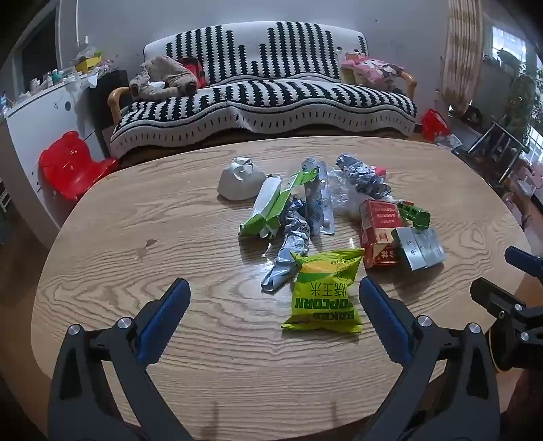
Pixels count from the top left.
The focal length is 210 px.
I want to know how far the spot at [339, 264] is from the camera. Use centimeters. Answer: 19.0 cm.
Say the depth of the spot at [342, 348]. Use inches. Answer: 6.8 in.
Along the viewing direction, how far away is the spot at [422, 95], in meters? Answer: 1.473 m.
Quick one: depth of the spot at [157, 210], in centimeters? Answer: 32.2 cm.
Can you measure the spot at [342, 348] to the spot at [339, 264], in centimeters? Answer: 8.9 cm.
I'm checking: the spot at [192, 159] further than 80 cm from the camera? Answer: Nope.
